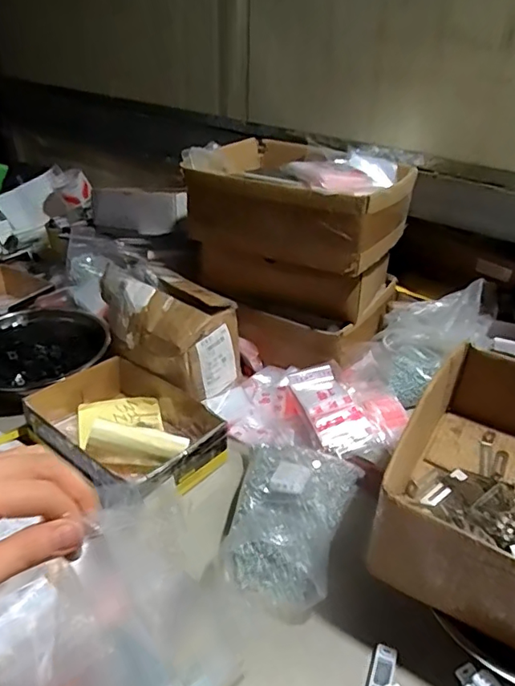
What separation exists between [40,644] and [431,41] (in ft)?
3.089

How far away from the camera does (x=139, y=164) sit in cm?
131.0

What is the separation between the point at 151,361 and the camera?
818 mm

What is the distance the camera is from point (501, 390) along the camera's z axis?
2.297 feet

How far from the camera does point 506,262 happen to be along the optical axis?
3.230ft

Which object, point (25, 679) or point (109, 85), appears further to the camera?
point (109, 85)

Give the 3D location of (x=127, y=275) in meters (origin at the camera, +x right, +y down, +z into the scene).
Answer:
(-0.206, -0.108, 0.844)

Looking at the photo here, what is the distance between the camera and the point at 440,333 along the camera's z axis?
870 millimetres

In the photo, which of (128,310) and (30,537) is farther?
(128,310)

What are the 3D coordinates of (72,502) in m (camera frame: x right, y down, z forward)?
(-0.112, 0.096, 0.320)

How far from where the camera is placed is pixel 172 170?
1253 millimetres

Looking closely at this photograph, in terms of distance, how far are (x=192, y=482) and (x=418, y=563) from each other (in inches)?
12.71

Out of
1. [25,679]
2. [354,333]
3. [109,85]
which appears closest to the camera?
[25,679]

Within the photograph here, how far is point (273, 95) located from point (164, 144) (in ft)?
0.944

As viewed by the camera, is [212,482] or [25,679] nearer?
[25,679]

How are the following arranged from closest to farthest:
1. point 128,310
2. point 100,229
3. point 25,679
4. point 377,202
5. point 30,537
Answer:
point 30,537 < point 25,679 < point 377,202 < point 128,310 < point 100,229

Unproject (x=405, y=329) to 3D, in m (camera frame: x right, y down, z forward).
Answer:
(0.249, -0.022, 0.895)

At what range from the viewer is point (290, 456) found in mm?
689

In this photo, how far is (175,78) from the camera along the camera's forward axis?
4.961 ft

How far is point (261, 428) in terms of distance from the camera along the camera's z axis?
819mm

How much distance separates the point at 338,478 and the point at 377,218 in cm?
36.9

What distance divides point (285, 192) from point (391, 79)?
0.306 m

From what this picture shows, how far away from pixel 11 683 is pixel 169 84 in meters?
1.475
